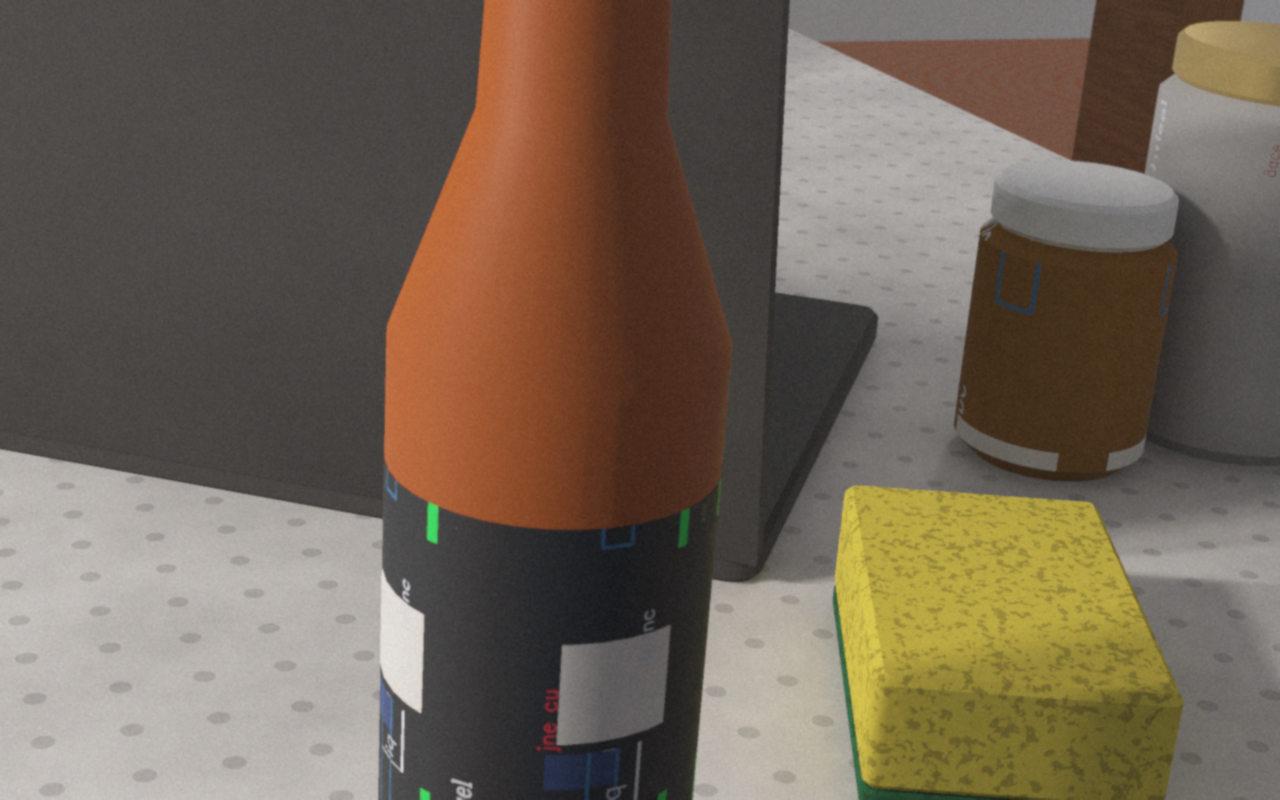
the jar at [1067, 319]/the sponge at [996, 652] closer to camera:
the sponge
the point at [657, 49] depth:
12.1 in
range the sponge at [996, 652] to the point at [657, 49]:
7.9 in
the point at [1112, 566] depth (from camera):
19.5 in
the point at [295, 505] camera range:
22.9 in
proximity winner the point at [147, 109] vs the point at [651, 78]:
the point at [651, 78]
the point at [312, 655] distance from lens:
19.7 in
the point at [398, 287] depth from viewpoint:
20.7 in
